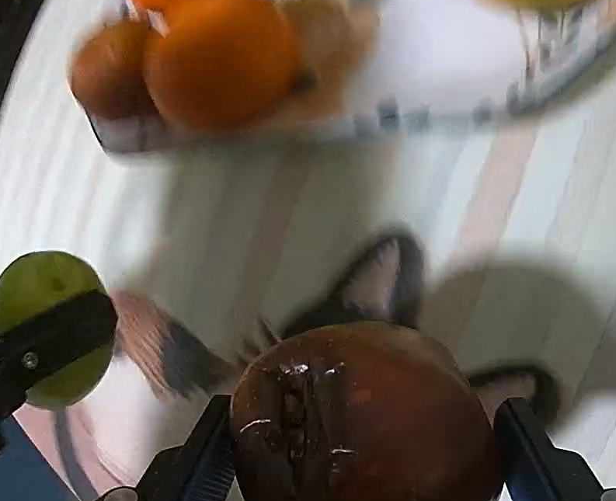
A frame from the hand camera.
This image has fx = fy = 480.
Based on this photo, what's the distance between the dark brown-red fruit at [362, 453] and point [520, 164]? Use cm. 11.3
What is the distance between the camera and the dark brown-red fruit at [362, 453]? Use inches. 3.1
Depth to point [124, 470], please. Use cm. 23.8
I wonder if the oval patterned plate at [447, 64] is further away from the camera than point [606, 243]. Yes
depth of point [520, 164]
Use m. 0.148
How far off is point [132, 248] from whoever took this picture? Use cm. 24.7
